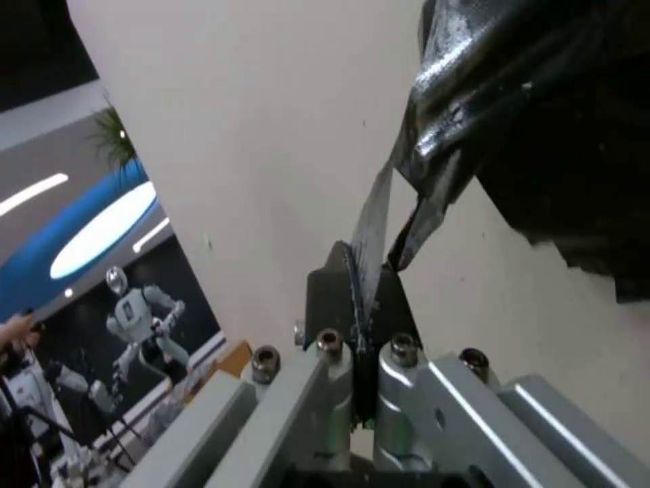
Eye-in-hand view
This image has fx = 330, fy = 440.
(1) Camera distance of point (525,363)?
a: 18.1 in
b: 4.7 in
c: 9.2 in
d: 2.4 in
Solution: a
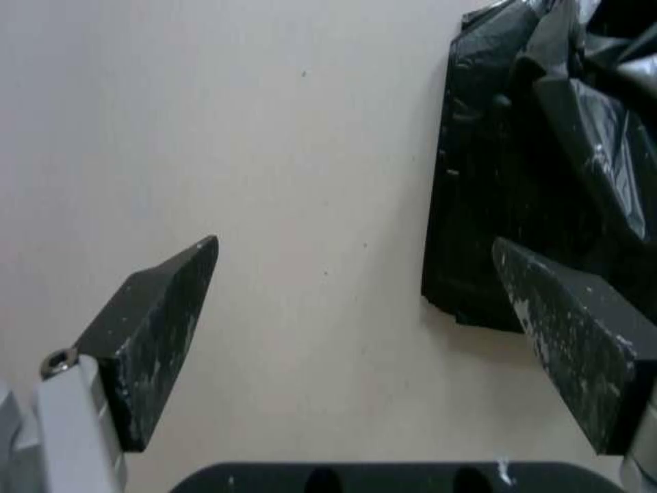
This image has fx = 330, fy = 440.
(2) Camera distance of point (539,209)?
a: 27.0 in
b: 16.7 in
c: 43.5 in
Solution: b
